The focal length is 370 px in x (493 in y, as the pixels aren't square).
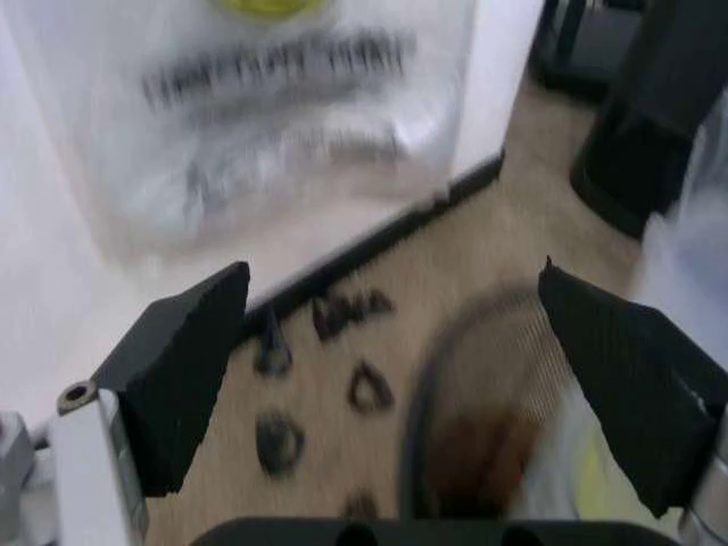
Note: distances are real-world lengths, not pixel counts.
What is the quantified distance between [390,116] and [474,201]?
0.447 m

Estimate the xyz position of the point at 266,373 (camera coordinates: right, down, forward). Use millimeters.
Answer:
(-133, 102, 510)

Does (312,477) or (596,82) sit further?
(596,82)

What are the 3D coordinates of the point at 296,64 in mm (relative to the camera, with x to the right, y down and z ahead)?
(-57, -136, 316)

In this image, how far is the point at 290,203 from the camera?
37.5 cm

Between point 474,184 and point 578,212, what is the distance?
0.737 feet

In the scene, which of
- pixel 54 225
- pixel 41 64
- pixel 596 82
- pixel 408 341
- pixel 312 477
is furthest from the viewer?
pixel 596 82

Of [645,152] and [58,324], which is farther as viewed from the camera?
[645,152]

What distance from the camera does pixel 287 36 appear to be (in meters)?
0.303

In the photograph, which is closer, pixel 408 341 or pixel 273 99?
pixel 273 99

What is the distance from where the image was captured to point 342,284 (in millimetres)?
605

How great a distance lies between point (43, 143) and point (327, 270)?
0.360m

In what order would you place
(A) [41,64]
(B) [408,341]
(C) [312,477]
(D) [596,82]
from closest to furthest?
(A) [41,64] → (C) [312,477] → (B) [408,341] → (D) [596,82]

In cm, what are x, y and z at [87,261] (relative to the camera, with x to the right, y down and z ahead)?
(-25.4, -1.0, 33.6)

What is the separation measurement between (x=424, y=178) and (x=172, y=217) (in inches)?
9.44

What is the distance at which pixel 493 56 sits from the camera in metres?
0.589

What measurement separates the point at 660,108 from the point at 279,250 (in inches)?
26.48

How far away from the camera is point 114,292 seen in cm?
36.8

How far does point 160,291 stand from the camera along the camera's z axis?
397 mm

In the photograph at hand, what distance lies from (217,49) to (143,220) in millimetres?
116

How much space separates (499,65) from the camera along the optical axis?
0.613 metres

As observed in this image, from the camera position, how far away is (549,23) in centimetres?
111.0

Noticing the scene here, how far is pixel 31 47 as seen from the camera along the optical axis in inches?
8.24
